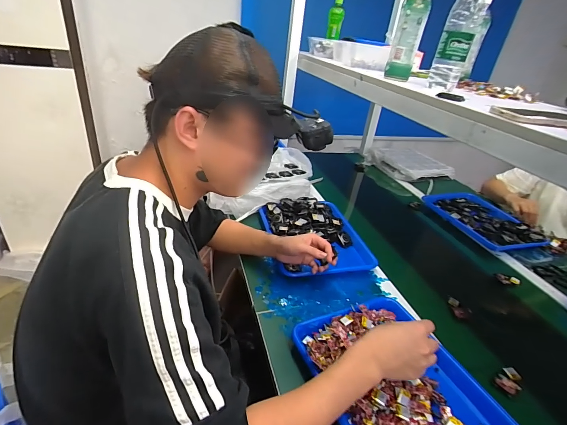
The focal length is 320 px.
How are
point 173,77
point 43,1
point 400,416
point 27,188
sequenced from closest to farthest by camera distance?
point 173,77
point 400,416
point 43,1
point 27,188

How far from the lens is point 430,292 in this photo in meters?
0.73

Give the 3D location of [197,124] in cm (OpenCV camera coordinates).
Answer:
(-11.8, -12.1, 43.7)

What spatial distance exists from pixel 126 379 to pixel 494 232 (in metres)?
0.94

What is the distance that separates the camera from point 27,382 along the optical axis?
1.525 ft

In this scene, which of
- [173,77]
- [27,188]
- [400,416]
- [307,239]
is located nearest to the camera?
[173,77]

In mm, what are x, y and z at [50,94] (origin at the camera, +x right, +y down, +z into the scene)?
(-905, -457, 1234)

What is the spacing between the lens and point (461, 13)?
63.1 centimetres

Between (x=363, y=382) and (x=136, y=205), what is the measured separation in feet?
1.24

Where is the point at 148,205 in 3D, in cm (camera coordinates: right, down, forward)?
(-17.9, -0.9, 42.2)

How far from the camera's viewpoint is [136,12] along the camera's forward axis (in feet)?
4.72

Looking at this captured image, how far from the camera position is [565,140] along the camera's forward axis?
15.23 inches

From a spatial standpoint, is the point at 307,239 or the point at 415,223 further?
the point at 415,223

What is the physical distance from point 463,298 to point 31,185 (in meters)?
1.76

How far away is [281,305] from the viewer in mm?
657

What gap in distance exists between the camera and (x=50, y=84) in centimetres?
122.1

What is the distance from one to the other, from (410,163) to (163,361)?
3.951ft

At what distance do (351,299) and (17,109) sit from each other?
4.691ft

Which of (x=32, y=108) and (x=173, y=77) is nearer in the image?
(x=173, y=77)

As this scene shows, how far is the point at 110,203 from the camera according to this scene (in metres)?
0.41

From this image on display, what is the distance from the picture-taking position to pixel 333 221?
88.7 centimetres

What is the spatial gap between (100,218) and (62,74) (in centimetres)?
117.0

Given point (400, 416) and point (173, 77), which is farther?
point (400, 416)
